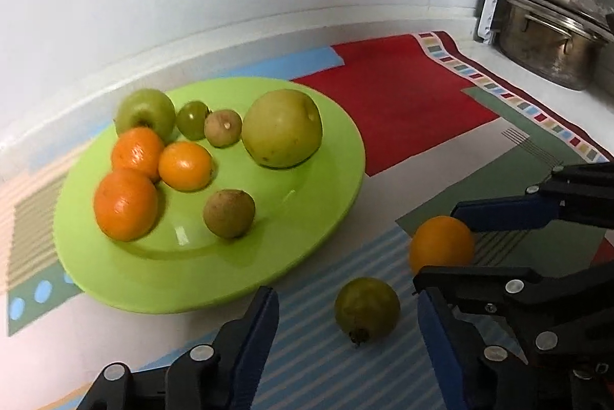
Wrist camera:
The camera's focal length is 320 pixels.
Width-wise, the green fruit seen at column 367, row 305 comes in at 1.1 in.
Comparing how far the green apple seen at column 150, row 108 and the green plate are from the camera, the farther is the green apple.
